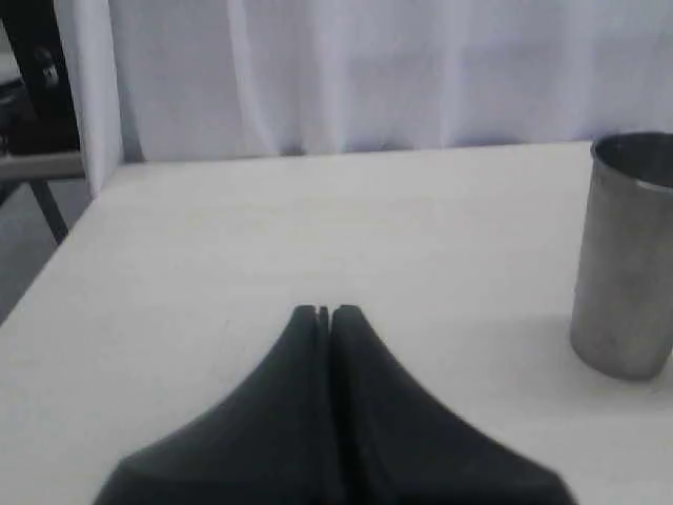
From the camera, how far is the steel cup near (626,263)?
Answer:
About 308 mm.
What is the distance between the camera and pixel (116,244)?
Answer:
About 517 mm.
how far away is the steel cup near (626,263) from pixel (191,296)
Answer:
About 323 mm.
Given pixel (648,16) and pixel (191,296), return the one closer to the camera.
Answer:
Pixel (191,296).
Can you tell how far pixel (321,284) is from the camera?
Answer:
About 444 mm.
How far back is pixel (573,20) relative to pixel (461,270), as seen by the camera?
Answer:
About 163 mm.
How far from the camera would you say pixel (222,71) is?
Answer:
About 610 mm.
